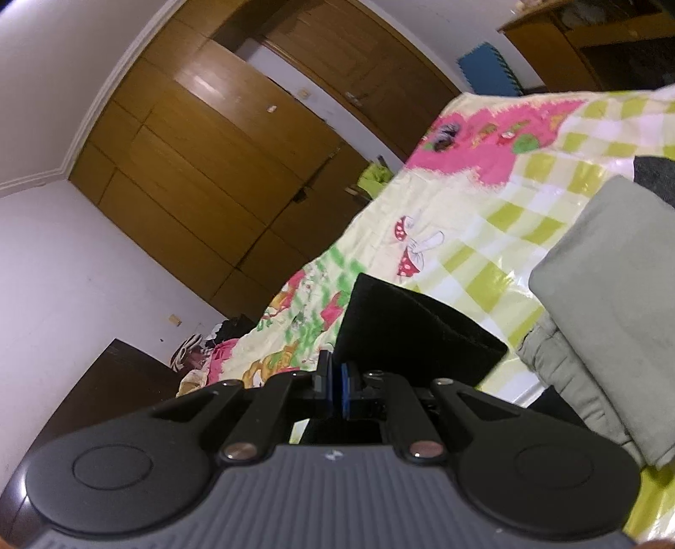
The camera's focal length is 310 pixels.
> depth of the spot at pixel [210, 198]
About 211.4 cm
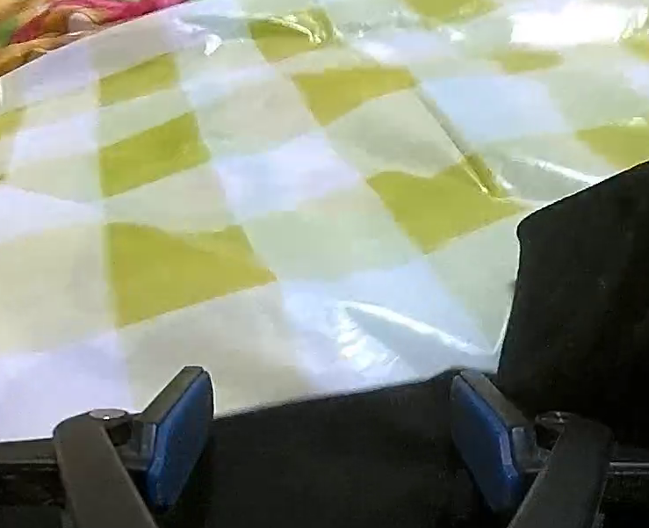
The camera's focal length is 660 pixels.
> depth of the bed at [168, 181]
About 29.6 cm
